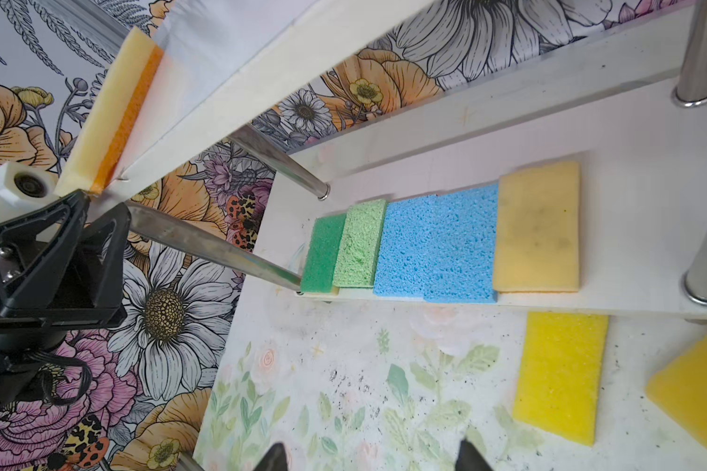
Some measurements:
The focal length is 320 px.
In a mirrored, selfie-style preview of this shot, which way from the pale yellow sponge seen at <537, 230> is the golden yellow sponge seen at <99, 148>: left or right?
right

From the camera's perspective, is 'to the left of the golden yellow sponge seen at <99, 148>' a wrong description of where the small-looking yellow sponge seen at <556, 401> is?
yes

